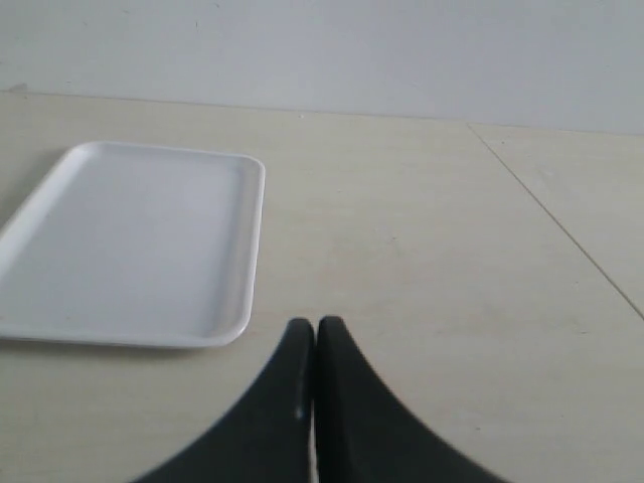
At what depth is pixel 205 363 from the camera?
315mm

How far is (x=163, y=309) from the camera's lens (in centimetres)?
34.6

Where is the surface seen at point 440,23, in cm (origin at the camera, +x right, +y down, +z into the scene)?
(15.1, -24.8, 62.8)

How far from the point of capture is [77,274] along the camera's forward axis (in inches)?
14.25

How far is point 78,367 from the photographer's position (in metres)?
0.301

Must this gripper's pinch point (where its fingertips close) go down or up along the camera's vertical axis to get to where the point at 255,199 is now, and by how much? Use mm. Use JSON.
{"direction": "up", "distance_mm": 52}

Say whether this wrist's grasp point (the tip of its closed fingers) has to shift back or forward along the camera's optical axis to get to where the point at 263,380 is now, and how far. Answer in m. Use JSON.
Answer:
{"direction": "back", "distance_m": 0.034}

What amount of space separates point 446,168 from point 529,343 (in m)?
0.261

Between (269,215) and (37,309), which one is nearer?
(37,309)

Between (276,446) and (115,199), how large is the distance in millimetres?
414

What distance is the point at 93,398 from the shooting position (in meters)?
0.286

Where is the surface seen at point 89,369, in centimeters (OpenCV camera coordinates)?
(-13.8, 8.9, 30.0)

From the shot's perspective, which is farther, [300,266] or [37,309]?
[300,266]

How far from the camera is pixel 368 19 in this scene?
2.013 feet

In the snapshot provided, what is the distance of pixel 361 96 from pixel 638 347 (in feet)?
1.434

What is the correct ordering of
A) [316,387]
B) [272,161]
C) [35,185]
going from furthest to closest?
[272,161] → [35,185] → [316,387]

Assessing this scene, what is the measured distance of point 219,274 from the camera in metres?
0.382

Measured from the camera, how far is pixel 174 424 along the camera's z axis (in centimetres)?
28.0

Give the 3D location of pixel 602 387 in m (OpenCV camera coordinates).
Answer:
(0.193, 0.114, 0.342)

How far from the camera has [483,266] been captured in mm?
437

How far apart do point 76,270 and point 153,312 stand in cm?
7.2

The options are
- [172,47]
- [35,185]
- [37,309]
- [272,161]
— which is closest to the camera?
[37,309]

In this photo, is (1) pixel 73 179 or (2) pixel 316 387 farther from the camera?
(1) pixel 73 179

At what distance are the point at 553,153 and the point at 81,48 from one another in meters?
0.605

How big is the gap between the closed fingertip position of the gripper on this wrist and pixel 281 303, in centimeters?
25.0

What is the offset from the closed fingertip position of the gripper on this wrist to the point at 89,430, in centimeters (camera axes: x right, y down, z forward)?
(-12.4, 8.1, 15.0)

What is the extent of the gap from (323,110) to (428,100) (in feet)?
0.481
